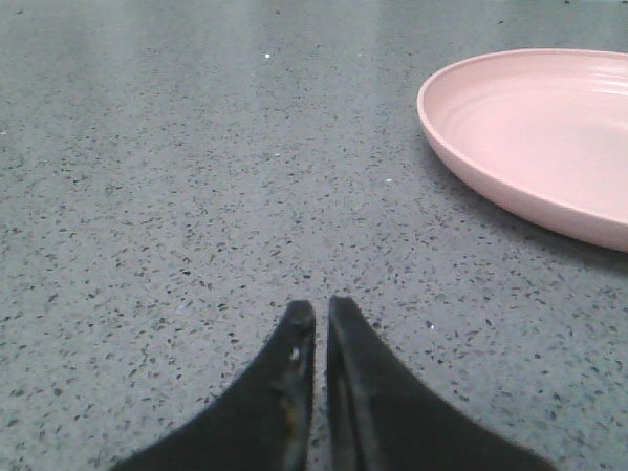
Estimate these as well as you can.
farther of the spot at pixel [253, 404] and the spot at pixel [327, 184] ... the spot at pixel [327, 184]
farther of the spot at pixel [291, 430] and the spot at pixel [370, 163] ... the spot at pixel [370, 163]
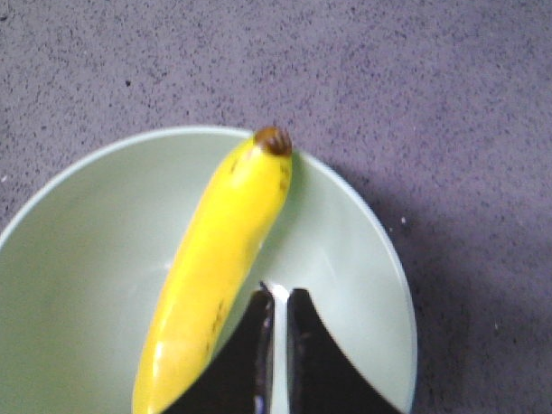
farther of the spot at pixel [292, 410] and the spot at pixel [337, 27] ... the spot at pixel [337, 27]
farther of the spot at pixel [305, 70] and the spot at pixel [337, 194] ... the spot at pixel [305, 70]
